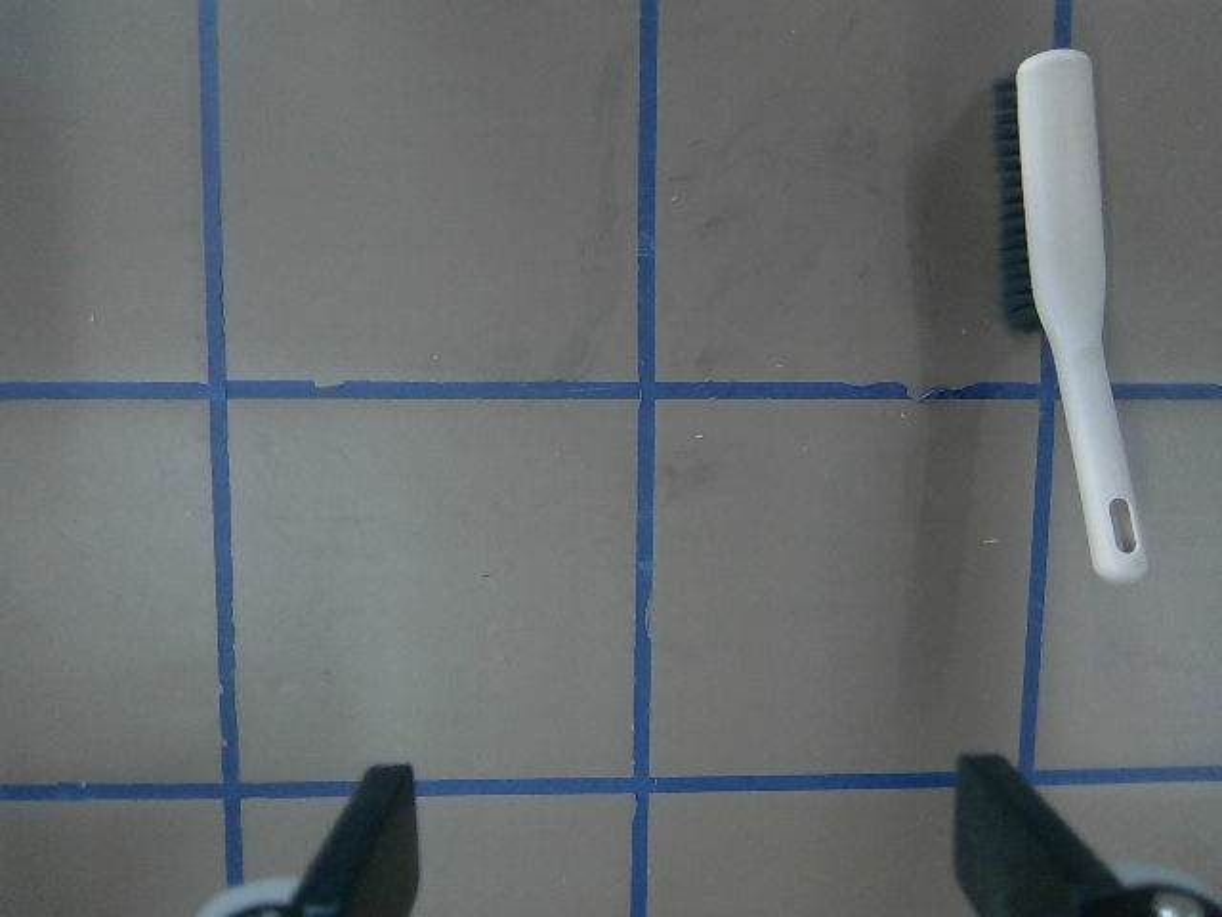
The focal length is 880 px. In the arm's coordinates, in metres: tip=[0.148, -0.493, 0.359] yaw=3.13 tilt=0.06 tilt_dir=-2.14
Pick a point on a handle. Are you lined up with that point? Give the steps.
Handle: at (1104, 486)
Where the gripper would land: (618, 532)
Offset right in the picture ≈ 0.248 m
Offset up in the picture ≈ 0.028 m
Picture right, in the arm's axes = (cos(yaw), sin(yaw)) = (cos(3.13), sin(3.13)) = (-1.000, 0.012)
Picture up, in the arm's axes = (-sin(yaw), cos(yaw)) = (-0.012, -1.000)
Move = offset right × picture right + offset up × picture up = 0.248 × (-1.000, 0.012) + 0.028 × (-0.012, -1.000) = (-0.248, -0.025) m
New position = tip + move = (0.148, -0.493) + (-0.248, -0.025) = (-0.100, -0.518) m
Length of the move = √((-0.248)² + (-0.025)²) = 0.249 m
Lined up (within 0.02 m)? 0.249 ≥ 0.02, so no
